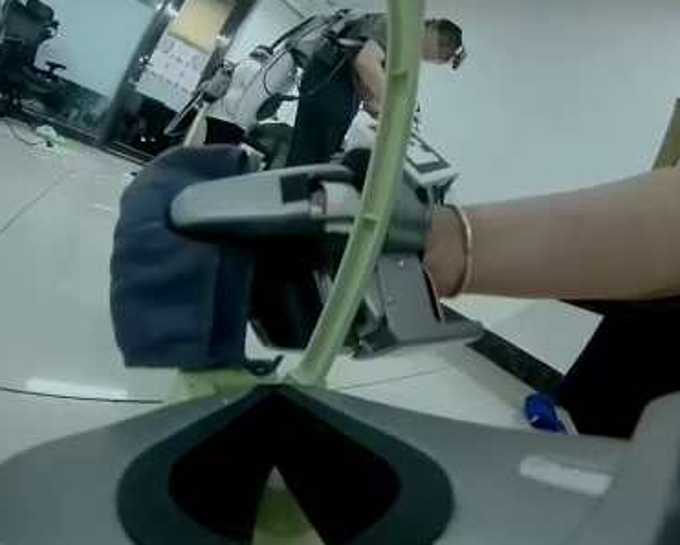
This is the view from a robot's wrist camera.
nearest pick (the surface at (107, 182), the surface at (244, 21)) = The surface at (107, 182).
the surface at (28, 340) range from camera = 5.5 in.
nearer of the surface at (184, 43) and the surface at (61, 276) = The surface at (61, 276).
depth at the surface at (17, 309) = 6.0 in.
the surface at (17, 309) ↔ the surface at (107, 182) distance = 39.5 in.
the surface at (109, 101) depth (from camera) = 78.2 in.
